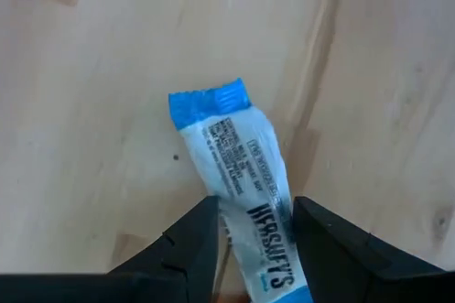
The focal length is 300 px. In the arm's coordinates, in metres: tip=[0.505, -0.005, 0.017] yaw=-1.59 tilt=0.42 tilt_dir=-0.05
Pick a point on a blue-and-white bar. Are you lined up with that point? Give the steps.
Blue-and-white bar: pixel (242, 221)
Where the gripper would land: (264, 213)
Error right in the picture ~ -0.008 m
Error up in the picture ~ -0.002 m
Picture right, in the arm's axes = (cos(yaw), sin(yaw)) = (cos(-1.59), sin(-1.59)) = (-0.019, -1.000)
Picture up, in the arm's axes = (-sin(yaw), cos(yaw)) = (1.000, -0.019)
Move = error right * picture right + error up * picture up = -0.008 * (-0.019, -1.000) + (-0.002) * (1.000, -0.019) = (-0.002, 0.008) m
Target = tip + move = (0.505, -0.005) + (-0.002, 0.008) = (0.503, 0.003) m
Length of the move = sqrt((-0.002)**2 + 0.008**2) = 0.008 m
Lined up (within 0.02 m)? 0.008 < 0.02, so yes
